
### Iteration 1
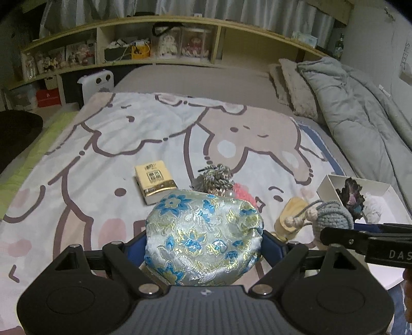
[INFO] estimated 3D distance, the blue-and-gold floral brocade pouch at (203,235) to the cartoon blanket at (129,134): 0.37 meters
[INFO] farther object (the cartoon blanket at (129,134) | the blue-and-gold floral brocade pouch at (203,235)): The cartoon blanket

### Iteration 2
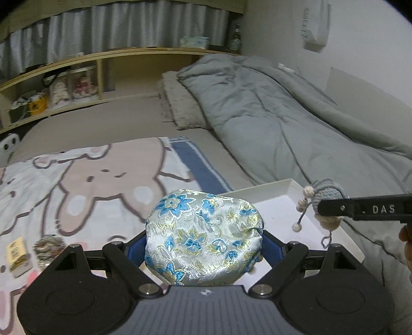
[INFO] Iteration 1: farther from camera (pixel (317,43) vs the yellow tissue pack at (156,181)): Pixel (317,43)
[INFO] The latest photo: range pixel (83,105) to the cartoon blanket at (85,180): 0.73 meters
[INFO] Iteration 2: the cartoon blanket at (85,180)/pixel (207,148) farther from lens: Pixel (207,148)
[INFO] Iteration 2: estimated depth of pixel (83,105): 0.87 meters
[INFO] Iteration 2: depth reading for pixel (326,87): 0.74 meters
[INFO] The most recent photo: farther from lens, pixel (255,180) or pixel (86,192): Pixel (255,180)
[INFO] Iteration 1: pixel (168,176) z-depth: 0.31 meters
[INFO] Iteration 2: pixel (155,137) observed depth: 0.62 meters
